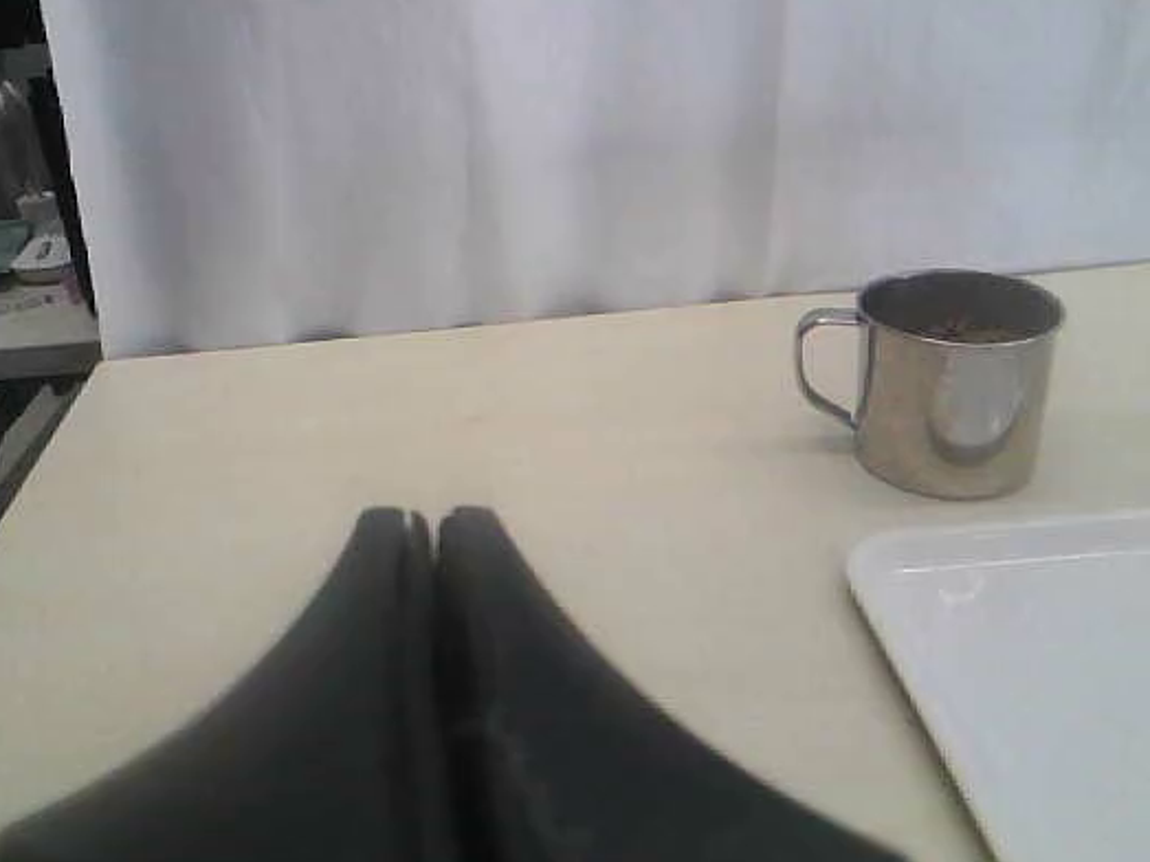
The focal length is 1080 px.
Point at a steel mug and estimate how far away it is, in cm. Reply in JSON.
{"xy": [926, 429], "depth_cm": 47.5}
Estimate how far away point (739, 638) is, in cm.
41.6
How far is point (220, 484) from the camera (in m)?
0.559
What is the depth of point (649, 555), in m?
0.469
